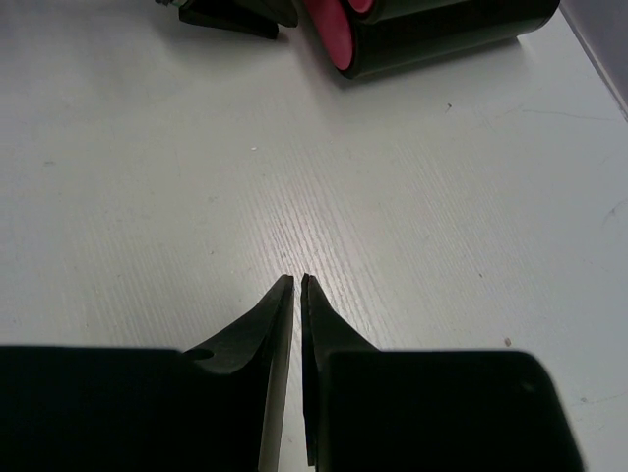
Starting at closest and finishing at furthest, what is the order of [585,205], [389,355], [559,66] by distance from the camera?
[389,355] → [585,205] → [559,66]

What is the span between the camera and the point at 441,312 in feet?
0.973

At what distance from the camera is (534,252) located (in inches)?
12.61

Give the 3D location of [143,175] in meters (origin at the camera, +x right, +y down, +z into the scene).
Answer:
(-0.130, -0.045, 0.292)

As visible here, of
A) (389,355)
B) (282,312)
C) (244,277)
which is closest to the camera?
(389,355)

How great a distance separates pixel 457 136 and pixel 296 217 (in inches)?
6.36

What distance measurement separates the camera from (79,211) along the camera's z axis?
279 mm

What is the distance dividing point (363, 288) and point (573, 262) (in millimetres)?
185

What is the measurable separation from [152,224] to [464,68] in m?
0.306

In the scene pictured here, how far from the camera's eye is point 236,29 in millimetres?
326

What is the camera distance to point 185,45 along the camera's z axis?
32.4 centimetres

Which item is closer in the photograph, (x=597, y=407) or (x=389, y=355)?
(x=389, y=355)

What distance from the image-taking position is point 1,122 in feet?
0.943

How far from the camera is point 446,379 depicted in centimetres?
3.2

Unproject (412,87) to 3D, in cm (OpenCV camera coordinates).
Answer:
(8.8, -13.3, 34.5)

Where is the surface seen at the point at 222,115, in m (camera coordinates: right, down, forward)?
(-0.074, -0.097, 0.313)

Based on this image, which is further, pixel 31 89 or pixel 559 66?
pixel 559 66

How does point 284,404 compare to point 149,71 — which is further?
point 149,71

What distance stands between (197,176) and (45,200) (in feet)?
0.357

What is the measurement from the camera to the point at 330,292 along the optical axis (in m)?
0.289

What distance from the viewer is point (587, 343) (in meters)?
0.307

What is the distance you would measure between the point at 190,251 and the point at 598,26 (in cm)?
46.2

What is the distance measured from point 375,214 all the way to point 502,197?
115 mm
